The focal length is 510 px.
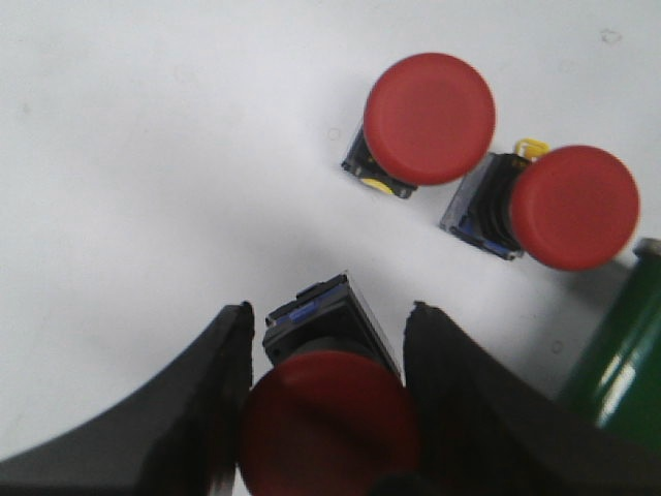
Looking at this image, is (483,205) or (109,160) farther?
(109,160)

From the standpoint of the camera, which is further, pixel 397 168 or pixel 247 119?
pixel 247 119

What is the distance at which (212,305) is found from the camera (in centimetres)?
21.8

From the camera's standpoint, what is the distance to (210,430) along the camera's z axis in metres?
0.089

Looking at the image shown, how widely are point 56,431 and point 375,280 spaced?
15.1cm

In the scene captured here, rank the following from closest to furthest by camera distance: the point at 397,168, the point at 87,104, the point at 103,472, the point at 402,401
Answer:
1. the point at 103,472
2. the point at 402,401
3. the point at 397,168
4. the point at 87,104

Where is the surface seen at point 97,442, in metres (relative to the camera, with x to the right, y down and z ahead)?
(-0.030, 0.028, 0.066)

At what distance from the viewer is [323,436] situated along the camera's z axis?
0.333ft

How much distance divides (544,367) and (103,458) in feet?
0.690

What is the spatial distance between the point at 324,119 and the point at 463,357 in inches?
5.64

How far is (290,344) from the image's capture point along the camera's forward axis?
145 mm

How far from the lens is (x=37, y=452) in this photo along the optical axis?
0.211ft

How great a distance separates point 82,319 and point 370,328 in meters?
0.136

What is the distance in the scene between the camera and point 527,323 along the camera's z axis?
227 millimetres

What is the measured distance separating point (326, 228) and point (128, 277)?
8.7 cm

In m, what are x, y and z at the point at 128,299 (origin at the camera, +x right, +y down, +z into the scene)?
(-0.086, 0.031, 0.216)

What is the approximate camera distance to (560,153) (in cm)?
15.0

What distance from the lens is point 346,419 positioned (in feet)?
0.335

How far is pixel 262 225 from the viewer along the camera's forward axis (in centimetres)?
21.8

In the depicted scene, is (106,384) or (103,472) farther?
(106,384)

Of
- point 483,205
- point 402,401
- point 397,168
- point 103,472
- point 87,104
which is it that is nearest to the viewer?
point 103,472

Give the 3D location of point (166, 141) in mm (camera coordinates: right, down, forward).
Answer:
(-69, -35, 214)

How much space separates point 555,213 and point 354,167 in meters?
0.068
